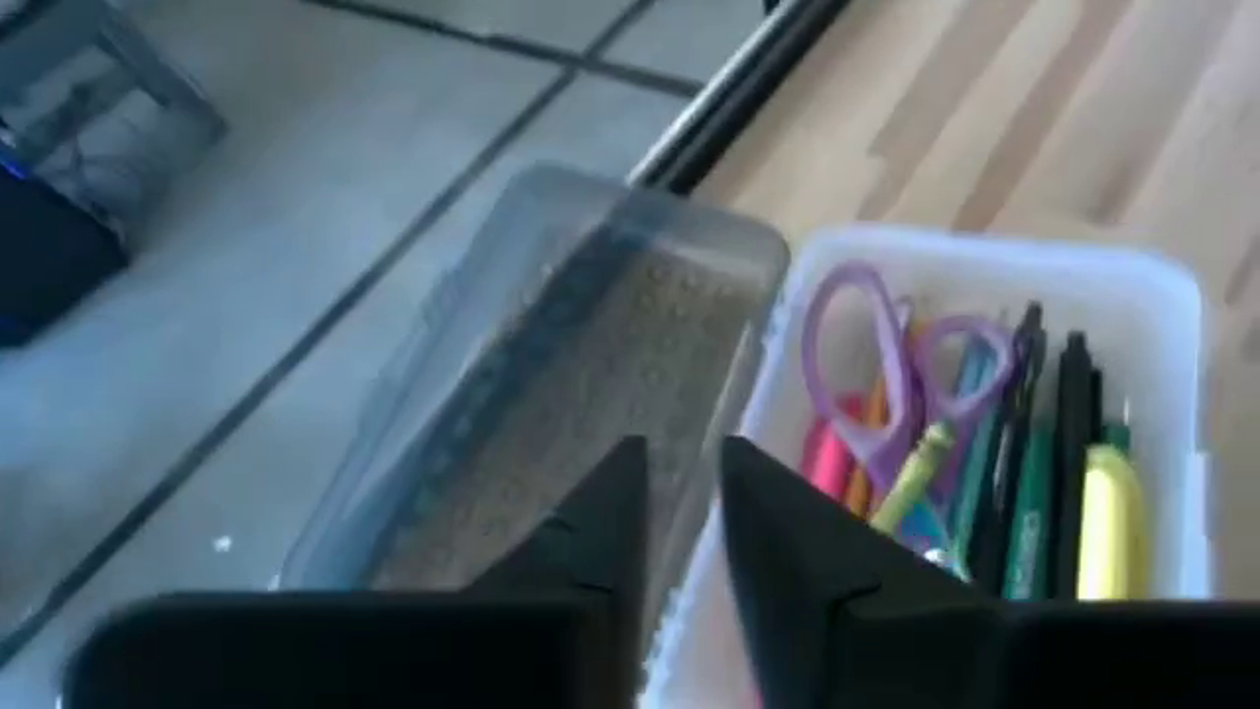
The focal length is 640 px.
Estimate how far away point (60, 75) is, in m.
2.02
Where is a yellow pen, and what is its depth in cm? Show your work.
Location: (1107, 516)
Endpoints: (1081, 520), (1146, 520)
Size in the image = 1146 − 1081 = 65 px
True size ≈ 2.0 cm
Depth = focal length × true size / size in the image = 640 × 2.0 / 65 = 19.7 cm
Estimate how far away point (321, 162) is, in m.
2.05
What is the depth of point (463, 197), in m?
1.78
